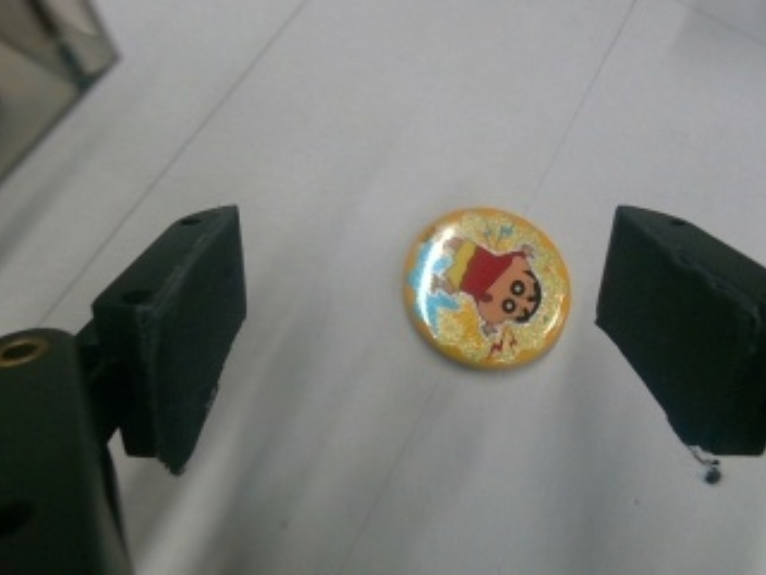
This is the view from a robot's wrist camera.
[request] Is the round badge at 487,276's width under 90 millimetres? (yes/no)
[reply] Yes
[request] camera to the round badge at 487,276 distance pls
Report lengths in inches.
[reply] 5.3 inches
